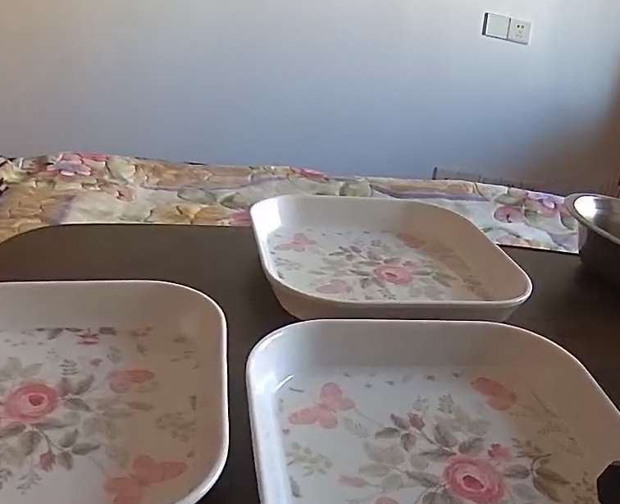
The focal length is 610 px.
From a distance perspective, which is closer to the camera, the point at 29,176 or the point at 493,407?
the point at 493,407

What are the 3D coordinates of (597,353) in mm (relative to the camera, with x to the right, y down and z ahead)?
(155, 49, 301)

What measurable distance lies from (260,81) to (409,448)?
1.887m

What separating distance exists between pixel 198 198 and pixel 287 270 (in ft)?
2.969

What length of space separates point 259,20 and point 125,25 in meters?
0.434

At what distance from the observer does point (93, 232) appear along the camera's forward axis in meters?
0.375

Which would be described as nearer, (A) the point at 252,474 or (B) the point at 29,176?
(A) the point at 252,474

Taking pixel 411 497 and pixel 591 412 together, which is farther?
pixel 591 412

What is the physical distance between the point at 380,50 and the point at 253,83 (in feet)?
1.395

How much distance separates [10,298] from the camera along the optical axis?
10.28 inches

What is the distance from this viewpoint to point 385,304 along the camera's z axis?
0.911ft

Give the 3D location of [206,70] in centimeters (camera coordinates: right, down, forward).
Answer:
(-33.5, -61.0, 194.6)

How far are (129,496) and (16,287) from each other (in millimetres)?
131

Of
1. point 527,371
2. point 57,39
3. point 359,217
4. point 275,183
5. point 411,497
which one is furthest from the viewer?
point 57,39

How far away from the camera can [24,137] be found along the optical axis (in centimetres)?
197.2

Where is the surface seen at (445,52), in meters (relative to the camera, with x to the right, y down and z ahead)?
(0.447, -0.690, 1.973)

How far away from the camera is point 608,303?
0.360 meters

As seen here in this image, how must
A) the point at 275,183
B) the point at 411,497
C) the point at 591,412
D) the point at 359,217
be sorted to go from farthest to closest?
the point at 275,183, the point at 359,217, the point at 591,412, the point at 411,497

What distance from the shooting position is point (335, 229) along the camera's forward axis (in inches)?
15.67

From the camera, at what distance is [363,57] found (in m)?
1.967

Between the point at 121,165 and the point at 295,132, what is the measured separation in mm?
845

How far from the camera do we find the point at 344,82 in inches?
78.58

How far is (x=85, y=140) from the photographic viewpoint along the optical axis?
1998 millimetres
